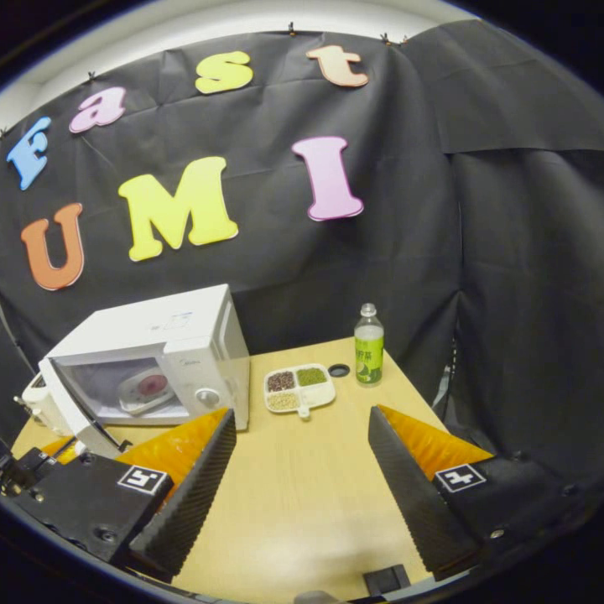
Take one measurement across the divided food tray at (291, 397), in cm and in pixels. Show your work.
Actual span ≈ 16.3 cm
Opposite edges: (264, 397), (333, 387)
Span in the image = √((333 − 264)² + (397 − 387)²) = 70 px
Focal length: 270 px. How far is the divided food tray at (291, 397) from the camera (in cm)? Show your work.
Distance from the camera = focal length × actual span ÷ span in the image = 270 × 16.3 ÷ 70 = 62.9 cm
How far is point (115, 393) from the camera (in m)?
0.557
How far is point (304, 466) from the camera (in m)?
0.399
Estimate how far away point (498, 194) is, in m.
0.539
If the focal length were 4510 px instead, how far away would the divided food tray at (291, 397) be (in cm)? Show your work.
Distance from the camera = focal length × actual span ÷ span in the image = 4510 × 16.3 ÷ 70 = 1050.2 cm
